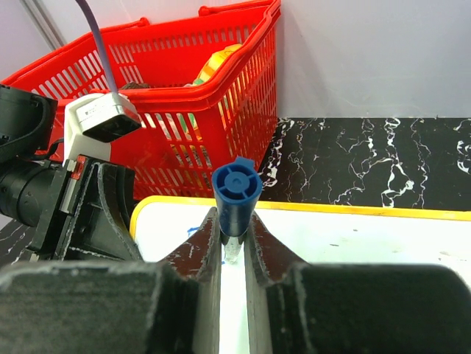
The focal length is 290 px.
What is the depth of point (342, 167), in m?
0.500
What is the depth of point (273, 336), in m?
0.055
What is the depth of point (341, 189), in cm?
46.3
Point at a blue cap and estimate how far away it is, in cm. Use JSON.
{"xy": [236, 181], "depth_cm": 7.6}
